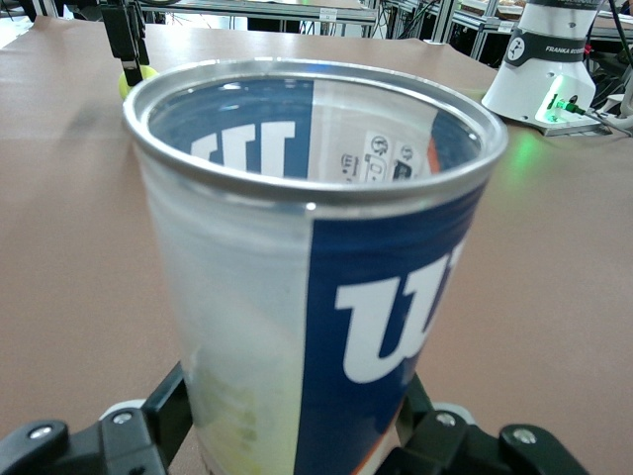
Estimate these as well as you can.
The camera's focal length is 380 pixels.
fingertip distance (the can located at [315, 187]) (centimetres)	12.0
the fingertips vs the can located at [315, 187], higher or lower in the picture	lower
